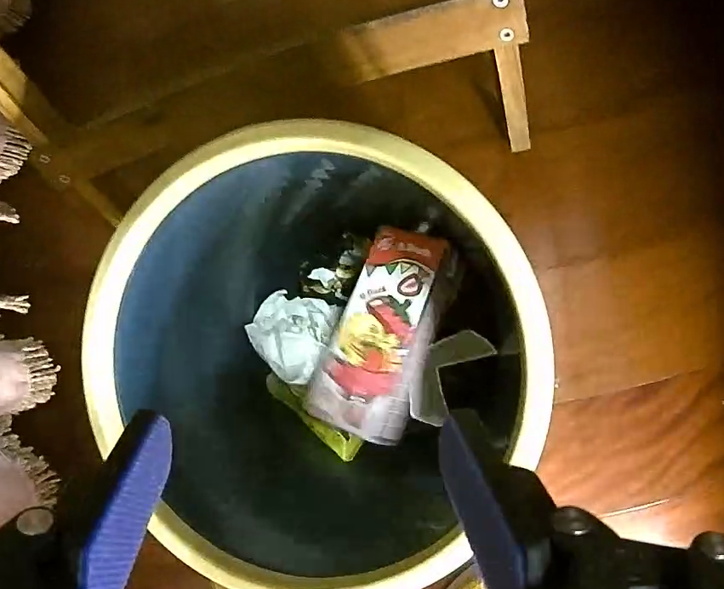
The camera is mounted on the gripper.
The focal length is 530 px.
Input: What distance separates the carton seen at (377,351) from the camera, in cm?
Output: That's 34.1 centimeters.
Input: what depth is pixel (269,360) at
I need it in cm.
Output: Around 39.7 centimeters.
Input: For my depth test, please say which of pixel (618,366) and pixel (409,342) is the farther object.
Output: Pixel (618,366).
